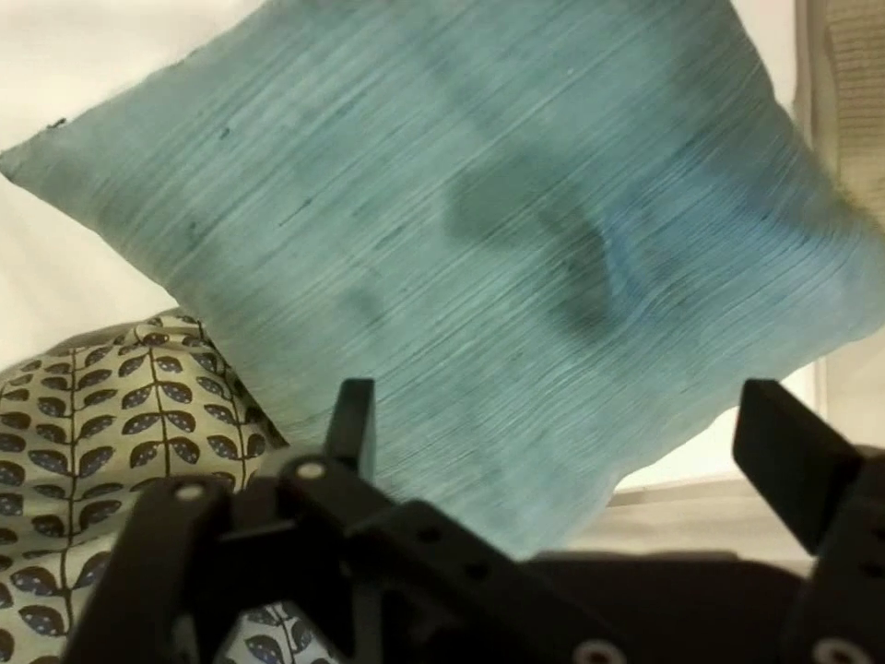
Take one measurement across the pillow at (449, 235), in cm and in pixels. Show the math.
True span ~ 33.3 cm
Opposite edges: (242, 376), (745, 36)
Span in the image = sqrt((745 - 242)**2 + (376 - 36)**2) = 607 px
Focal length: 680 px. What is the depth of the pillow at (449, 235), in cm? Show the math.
Depth = focal length * true span / span in the image = 680 * 33.3 / 607 = 37.3 cm
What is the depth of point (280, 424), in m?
0.394
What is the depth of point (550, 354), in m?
0.400
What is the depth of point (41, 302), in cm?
44.0
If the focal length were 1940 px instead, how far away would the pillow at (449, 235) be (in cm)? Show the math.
Depth = focal length * true span / span in the image = 1940 * 33.3 / 607 = 106.4 cm
